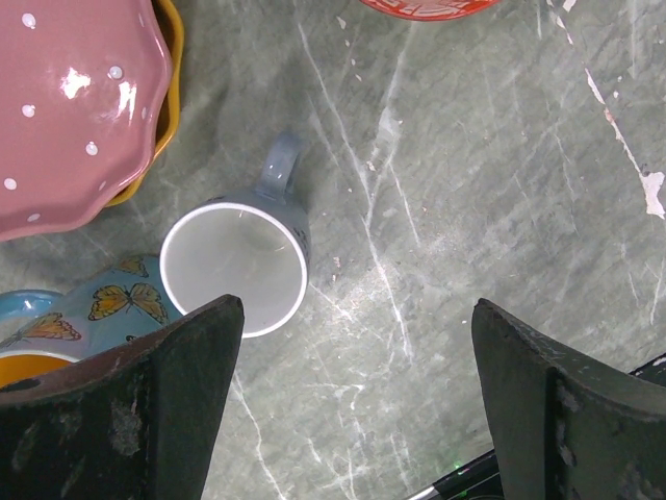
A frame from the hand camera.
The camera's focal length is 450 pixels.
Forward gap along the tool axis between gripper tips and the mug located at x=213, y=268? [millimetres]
Around 66 millimetres.
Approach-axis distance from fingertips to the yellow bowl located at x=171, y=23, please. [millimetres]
Around 153 millimetres.
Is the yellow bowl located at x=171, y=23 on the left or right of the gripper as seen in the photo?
Left.
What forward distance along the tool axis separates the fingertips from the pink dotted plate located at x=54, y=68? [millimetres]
Around 138 millimetres.
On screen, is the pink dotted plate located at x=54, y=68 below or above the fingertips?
Above.
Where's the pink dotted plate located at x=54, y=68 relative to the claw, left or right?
Left.
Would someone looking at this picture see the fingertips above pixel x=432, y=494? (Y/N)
Y.
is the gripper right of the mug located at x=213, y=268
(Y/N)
Y.
